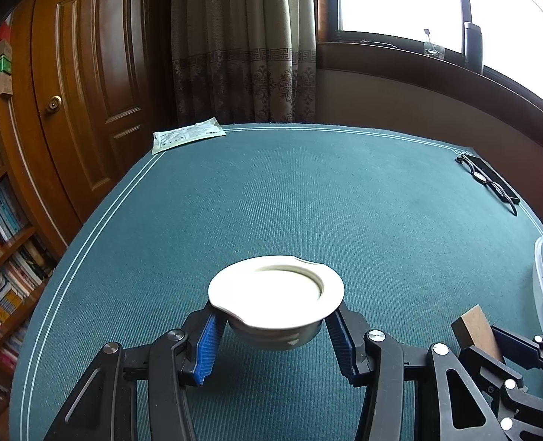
- the green table seen at (311,202) depth from viewpoint (cm): 24.4
- estimated depth of the printed paper sheet seen at (186,133) (cm): 41.6
- camera-to-point (313,348) distance (cm): 12.8
- spatial distance the green table seen at (311,202) to point (313,348) (cm): 15.5
- lens-to-point (374,188) distance (cm): 26.5
- point (382,292) distance from viewpoint (cm): 15.6
